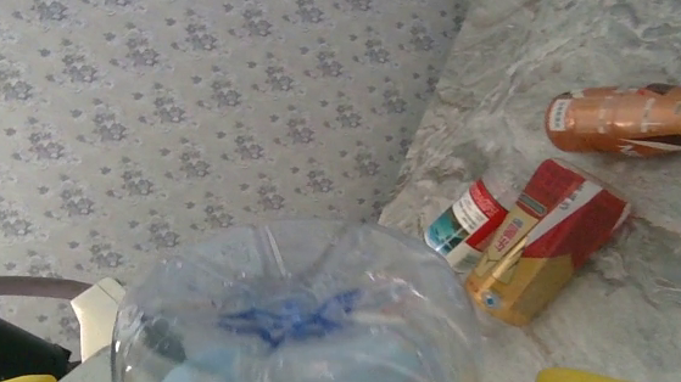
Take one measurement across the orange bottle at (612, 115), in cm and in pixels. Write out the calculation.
Real size: about 5.2 cm
Endpoints: (612, 88), (612, 152)
Apparent size = 152 - 88 = 64 px
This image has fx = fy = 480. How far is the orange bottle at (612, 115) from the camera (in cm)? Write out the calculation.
Depth = focal length * real size / apparent size = 480 * 5.2 / 64 = 39.0 cm
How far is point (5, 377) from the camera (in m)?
0.191
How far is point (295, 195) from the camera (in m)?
0.763
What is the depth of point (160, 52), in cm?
67.0
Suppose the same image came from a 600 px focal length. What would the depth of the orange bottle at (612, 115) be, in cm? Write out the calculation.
Depth = focal length * real size / apparent size = 600 * 5.2 / 64 = 48.8 cm
